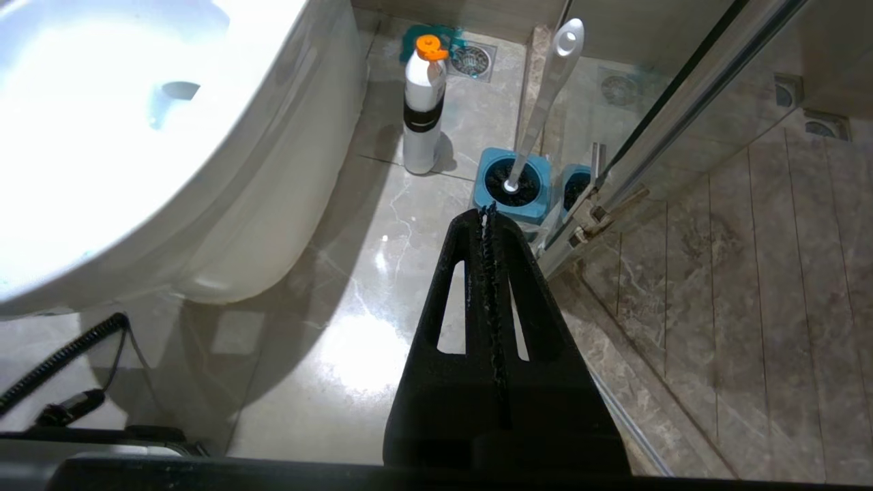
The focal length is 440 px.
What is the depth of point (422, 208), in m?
0.78
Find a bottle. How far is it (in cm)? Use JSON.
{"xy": [425, 67], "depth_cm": 59.8}
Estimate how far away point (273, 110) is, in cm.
41.5
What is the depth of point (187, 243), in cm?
40.1
